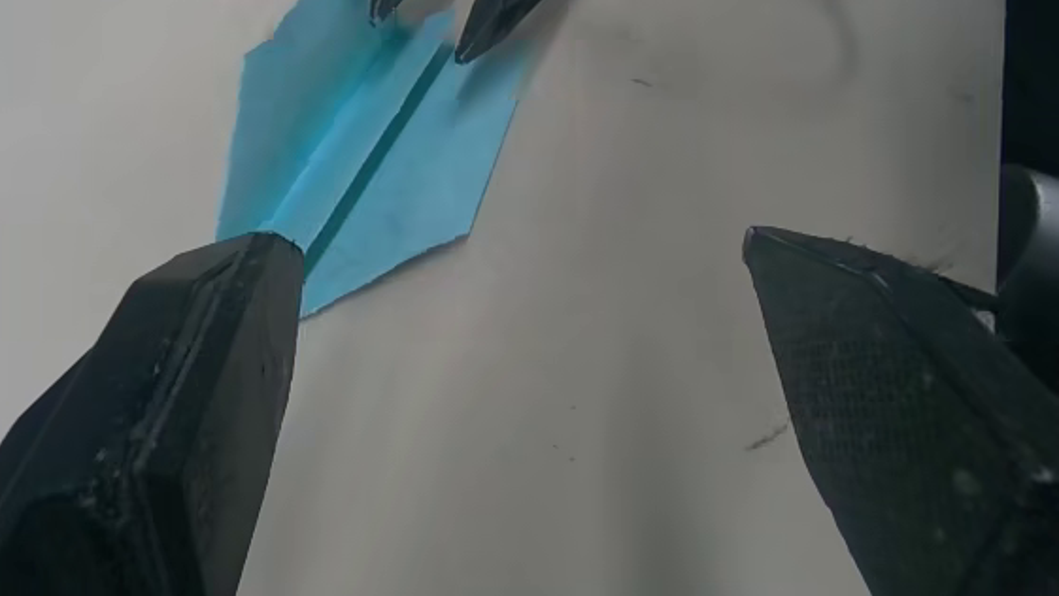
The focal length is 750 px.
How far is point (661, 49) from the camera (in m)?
0.25
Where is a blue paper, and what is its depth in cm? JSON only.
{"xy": [369, 138], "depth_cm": 22.7}
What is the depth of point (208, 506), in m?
0.06
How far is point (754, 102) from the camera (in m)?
0.23
